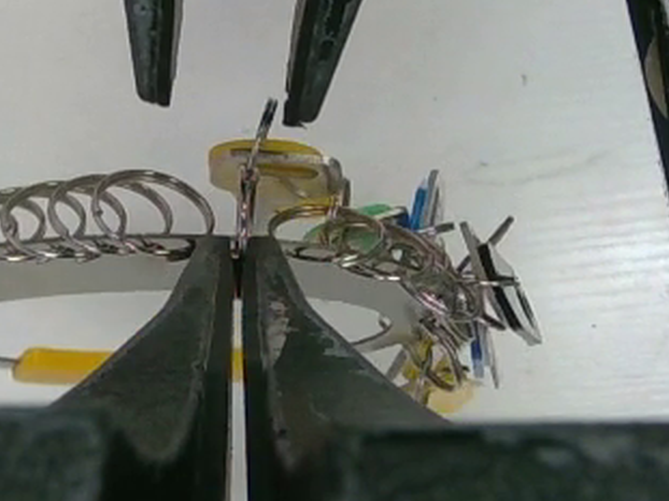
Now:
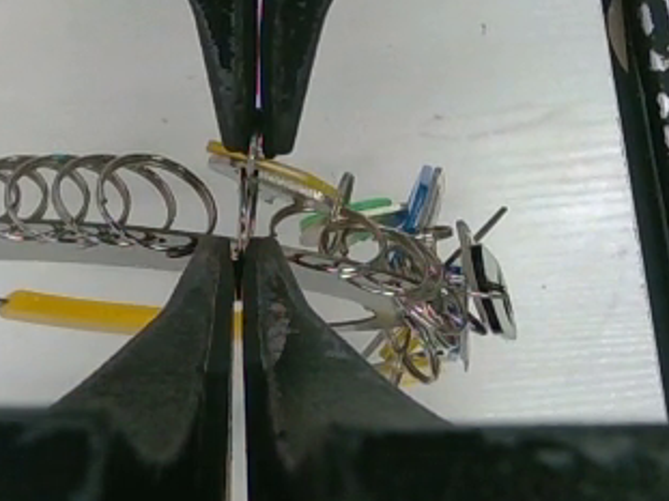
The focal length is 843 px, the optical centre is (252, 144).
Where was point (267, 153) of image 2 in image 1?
moved
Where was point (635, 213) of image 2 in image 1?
out of view
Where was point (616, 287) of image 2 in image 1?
[666, 324]
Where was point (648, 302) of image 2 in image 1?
out of view
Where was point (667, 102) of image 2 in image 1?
out of view
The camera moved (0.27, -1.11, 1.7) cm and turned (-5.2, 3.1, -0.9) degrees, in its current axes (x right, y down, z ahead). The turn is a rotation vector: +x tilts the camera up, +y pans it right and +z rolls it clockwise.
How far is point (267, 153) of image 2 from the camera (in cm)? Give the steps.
In image 1: it moved, so can't triangulate
Estimated depth ≈ 14.3 cm
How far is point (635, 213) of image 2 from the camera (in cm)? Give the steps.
In image 1: out of view, so can't triangulate
Estimated depth ≈ 29.3 cm
